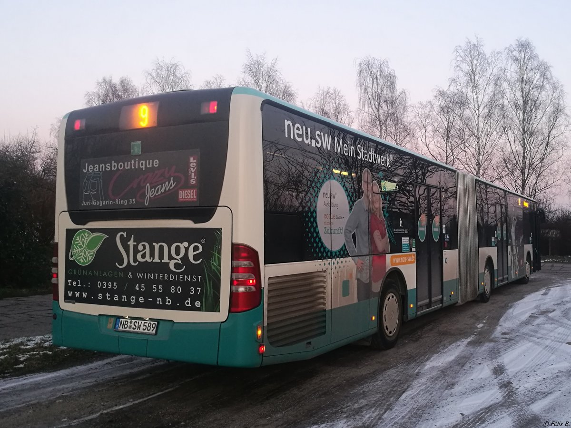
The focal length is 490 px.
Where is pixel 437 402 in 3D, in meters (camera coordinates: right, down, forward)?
(1.53, 1.91, 4.98)

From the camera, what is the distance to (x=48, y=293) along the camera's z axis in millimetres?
12875

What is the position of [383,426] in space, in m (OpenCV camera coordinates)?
(0.87, 1.88, 4.36)

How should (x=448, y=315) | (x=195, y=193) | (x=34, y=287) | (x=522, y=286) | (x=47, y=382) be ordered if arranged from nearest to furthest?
(x=195, y=193) < (x=47, y=382) < (x=448, y=315) < (x=34, y=287) < (x=522, y=286)

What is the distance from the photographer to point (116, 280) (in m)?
5.24

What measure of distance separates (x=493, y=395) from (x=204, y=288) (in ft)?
10.7

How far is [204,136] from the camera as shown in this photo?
4.89 meters

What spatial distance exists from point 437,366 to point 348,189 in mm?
2584

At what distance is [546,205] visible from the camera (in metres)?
42.1

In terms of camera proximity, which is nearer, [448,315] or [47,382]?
[47,382]

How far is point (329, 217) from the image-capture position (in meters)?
5.88

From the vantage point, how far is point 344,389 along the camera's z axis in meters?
5.46

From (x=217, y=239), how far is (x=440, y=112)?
31998mm

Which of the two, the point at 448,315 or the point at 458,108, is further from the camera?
the point at 458,108

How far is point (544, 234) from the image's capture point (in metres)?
36.0

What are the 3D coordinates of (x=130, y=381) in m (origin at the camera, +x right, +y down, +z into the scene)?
(-1.82, 1.97, 5.78)

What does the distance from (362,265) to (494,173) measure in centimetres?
3093

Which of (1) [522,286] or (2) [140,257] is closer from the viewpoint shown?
(2) [140,257]

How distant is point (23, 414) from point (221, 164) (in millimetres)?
3018

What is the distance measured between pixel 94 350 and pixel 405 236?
5.04 meters

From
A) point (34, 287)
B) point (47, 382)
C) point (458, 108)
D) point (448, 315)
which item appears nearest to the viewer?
point (47, 382)

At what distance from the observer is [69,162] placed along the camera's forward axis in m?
5.71

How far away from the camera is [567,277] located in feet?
67.5
